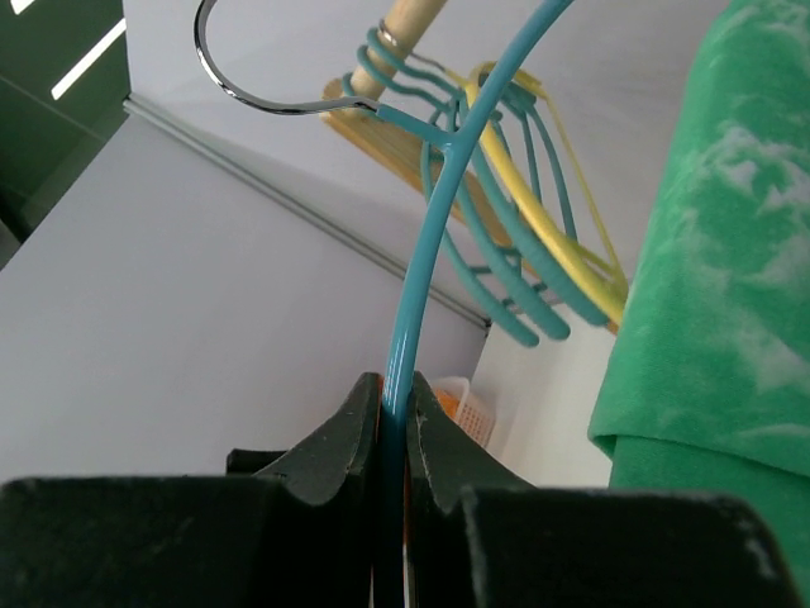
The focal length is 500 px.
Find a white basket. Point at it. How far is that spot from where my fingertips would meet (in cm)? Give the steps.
Where the fingertips would meet: pixel (392, 375), depth ~ 14.9 cm
White basket: pixel (473, 414), depth ~ 95.7 cm
Ahead = object depth - fingertip depth = 95.7 - 14.9 = 80.8 cm
Right of the fingertips ~ 13.7 cm
Down from the fingertips ~ 18.5 cm
Distance = sqrt(ahead**2 + right**2 + down**2) = sqrt(80.8**2 + 13.7**2 + 18.5**2) = 84.0 cm
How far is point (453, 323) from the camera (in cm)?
126.7
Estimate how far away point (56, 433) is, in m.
0.869
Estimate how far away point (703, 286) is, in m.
0.133
